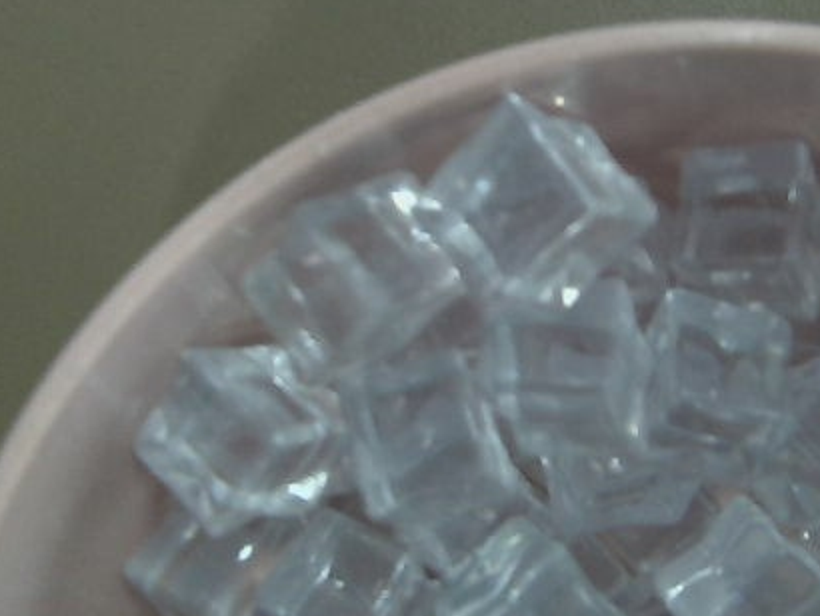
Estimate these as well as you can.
**Edge to edge, how wide is the ice seen at [537, 183]? No need to be exact.**
Width-wise, the ice seen at [537, 183] comes in at 3 centimetres.

